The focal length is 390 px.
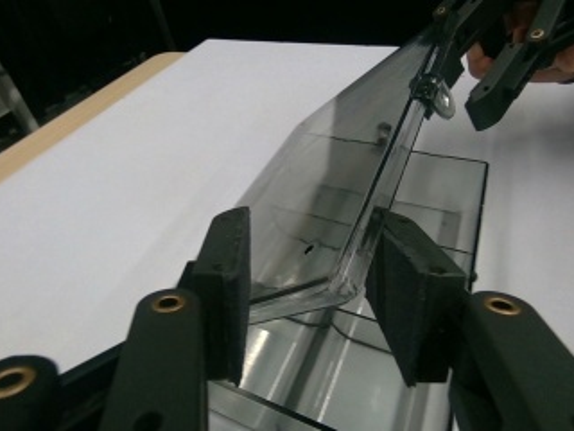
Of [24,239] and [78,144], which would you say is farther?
[78,144]

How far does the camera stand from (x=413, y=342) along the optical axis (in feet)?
0.26

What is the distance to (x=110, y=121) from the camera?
433mm

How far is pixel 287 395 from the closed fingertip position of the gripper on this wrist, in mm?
114

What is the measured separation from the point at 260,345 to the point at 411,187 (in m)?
0.17

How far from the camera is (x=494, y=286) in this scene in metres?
0.23

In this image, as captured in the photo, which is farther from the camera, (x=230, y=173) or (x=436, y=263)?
(x=230, y=173)

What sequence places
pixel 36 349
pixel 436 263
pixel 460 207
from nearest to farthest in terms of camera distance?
pixel 436 263
pixel 36 349
pixel 460 207

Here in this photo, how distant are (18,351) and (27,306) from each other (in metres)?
0.03

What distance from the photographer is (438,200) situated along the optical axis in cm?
28.6

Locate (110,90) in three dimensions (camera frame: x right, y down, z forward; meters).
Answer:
(-0.253, -0.179, 0.548)

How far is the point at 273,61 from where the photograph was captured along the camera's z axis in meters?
0.51

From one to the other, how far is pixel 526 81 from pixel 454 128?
0.15 metres

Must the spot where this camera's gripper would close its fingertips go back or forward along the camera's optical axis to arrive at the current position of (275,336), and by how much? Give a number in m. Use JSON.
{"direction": "forward", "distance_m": 0.104}

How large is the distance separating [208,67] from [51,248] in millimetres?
325

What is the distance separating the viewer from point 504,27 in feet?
0.81

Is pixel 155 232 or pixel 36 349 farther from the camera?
pixel 155 232

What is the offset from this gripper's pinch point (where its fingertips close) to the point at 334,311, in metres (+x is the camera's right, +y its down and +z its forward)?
(0.021, 0.048, 0.111)

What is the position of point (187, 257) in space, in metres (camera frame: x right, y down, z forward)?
(-0.069, 0.029, 0.269)

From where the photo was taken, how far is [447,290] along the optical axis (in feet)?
0.24

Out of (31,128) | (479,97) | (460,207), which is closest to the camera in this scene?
(479,97)

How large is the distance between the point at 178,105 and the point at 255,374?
338 mm

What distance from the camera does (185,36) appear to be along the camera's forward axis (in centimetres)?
132.8

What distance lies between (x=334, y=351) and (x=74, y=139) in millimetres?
361

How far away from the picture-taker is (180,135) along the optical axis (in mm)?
393

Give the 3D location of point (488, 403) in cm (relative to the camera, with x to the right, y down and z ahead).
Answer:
(3.3, 3.0, 6.3)

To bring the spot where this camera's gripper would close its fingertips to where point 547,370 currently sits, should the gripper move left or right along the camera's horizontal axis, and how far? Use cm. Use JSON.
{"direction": "right", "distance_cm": 3.0}
